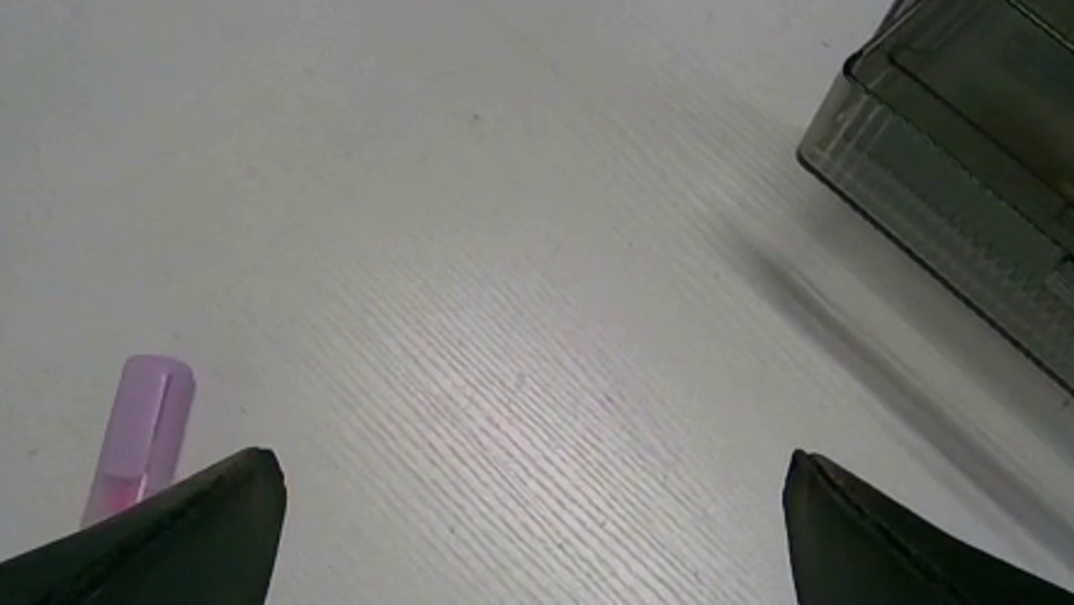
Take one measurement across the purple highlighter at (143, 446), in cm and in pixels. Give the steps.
Real span ≈ 2.4 cm
Endpoints: (106, 436), (179, 456)
Span in pixels = sqrt((179 - 106)^2 + (456 - 436)^2) = 76 px
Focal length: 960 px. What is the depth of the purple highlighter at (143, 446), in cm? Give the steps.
Depth = focal length * real span / span in pixels = 960 * 2.4 / 76 = 30.3 cm
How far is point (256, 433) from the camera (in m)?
0.338
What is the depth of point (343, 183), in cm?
37.3
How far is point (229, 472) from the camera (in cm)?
13.2
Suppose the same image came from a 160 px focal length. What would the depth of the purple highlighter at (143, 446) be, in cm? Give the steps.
Depth = focal length * real span / span in pixels = 160 * 2.4 / 76 = 5.1 cm
